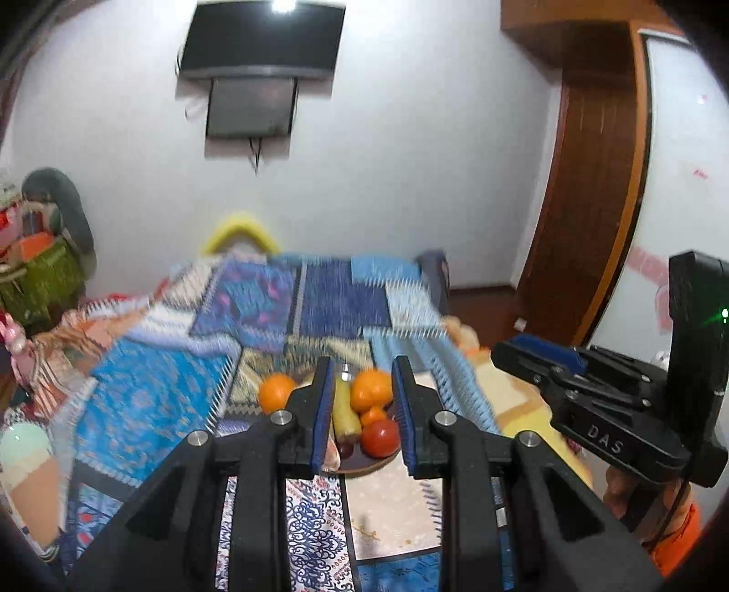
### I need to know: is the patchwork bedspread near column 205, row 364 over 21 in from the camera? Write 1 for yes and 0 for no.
0

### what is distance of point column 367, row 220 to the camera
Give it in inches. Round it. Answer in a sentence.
In camera coordinates, point column 367, row 220 has a depth of 59 in.

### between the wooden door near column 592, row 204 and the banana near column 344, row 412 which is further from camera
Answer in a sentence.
When the wooden door near column 592, row 204 and the banana near column 344, row 412 are compared by camera distance, the farther is the wooden door.

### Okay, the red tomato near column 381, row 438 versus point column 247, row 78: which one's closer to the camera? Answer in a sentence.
In the depth comparison of the red tomato near column 381, row 438 and point column 247, row 78, the closer one is the red tomato near column 381, row 438.

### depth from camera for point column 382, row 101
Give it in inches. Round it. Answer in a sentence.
From the lens, point column 382, row 101 is about 46 in away.

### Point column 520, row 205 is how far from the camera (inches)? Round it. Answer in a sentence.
The scene depth at point column 520, row 205 is 72 in.

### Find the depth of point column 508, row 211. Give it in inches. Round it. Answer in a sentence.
The distance between the lens and point column 508, row 211 is 72 in.

